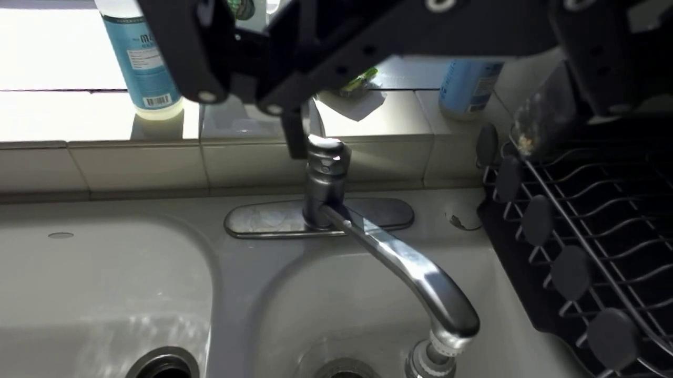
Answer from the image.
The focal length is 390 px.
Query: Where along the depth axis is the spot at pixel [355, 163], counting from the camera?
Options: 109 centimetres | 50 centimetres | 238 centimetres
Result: 50 centimetres
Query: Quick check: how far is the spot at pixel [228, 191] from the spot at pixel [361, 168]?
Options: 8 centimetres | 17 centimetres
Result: 17 centimetres
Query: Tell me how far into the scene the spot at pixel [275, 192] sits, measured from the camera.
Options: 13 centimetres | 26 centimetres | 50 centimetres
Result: 50 centimetres
